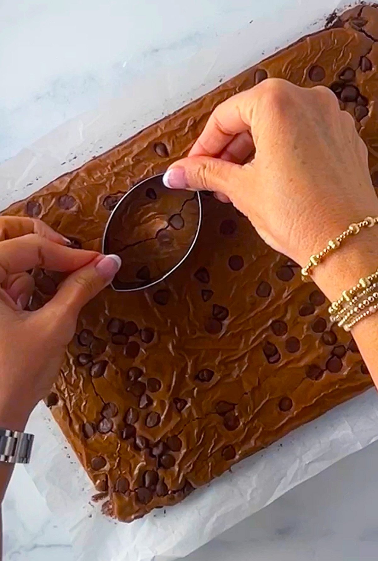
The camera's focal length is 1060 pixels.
- open gripper how much for the metal cookie cutter in inches?
- 2.3 in
